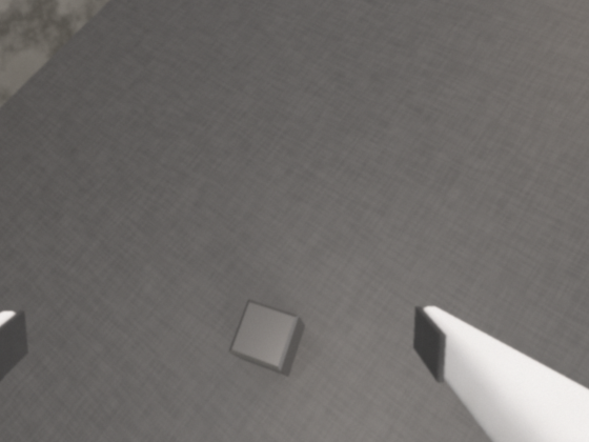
Distance from the claw tips to pixel <440, 429> is estimated at 10 cm.
Distance from the claw tips to the cube is estimated at 5 cm.
